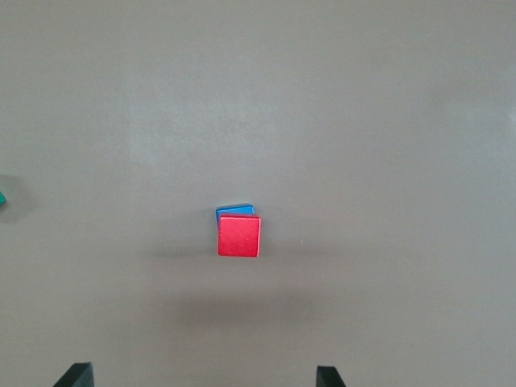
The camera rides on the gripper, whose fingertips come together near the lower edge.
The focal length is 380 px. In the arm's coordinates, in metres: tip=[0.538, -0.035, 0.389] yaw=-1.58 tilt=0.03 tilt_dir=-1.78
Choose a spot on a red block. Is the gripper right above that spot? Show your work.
Red block: at (238, 236)
Spot straight below the gripper: (216, 244)
Gap right in the picture: about 0.028 m
Gap up in the picture: about 0.024 m
Picture right, in the arm's axes = (cos(yaw), sin(yaw)) = (cos(-1.58), sin(-1.58)) = (-0.009, -1.000)
Picture up, in the arm's axes = (-sin(yaw), cos(yaw)) = (1.000, -0.009)
Move = gap right * picture right + gap up * picture up = 0.028 * (-0.009, -1.000) + 0.024 * (1.000, -0.009) = (0.024, -0.028) m
Target = tip + move = (0.538, -0.035) + (0.024, -0.028) = (0.562, -0.063) m
Distance to move = sqrt(0.024^2 + (-0.028)^2) = 0.037 m
Lined up (within 0.02 m)? 0.037 >= 0.02, so no
